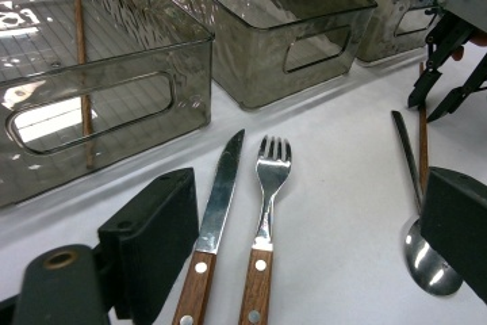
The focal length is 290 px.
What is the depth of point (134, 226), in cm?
6.5
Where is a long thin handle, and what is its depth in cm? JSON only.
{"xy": [194, 298], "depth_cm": 15.1}
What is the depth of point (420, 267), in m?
0.194
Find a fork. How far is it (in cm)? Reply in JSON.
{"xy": [273, 159], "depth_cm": 21.7}
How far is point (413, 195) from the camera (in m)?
0.236
